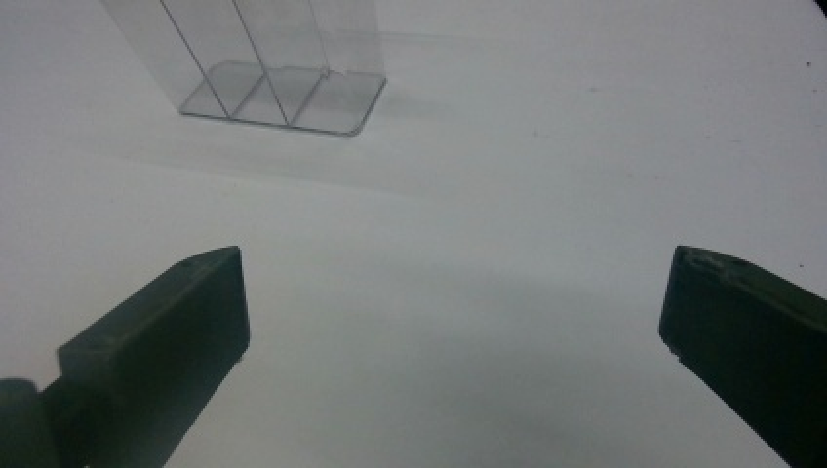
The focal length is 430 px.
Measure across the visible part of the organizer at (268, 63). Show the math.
Real span ≈ 13.4 cm
Opposite edges: (147, 68), (383, 68)
Apparent span = 383 − 147 = 236 px
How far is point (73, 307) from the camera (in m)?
0.195
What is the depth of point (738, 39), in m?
0.257
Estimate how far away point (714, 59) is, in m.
0.250
